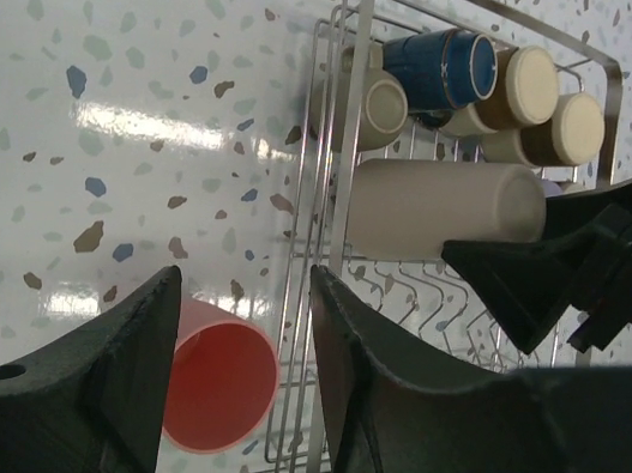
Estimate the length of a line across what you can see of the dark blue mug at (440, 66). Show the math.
Real size ≈ 6.0 cm
Opposite edges: (435, 32), (447, 109)
Size in pixels = √((447 − 435)² + (109 − 32)²) = 78 px
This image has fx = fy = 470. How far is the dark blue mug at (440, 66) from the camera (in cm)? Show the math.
Depth = focal length × real size ÷ size in pixels = 470 × 6.0 ÷ 78 = 36.2 cm
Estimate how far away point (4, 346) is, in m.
0.307
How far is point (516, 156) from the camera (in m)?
0.443
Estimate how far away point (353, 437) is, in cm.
7.8
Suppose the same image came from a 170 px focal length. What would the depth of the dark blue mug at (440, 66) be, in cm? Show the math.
Depth = focal length × real size ÷ size in pixels = 170 × 6.0 ÷ 78 = 13.1 cm
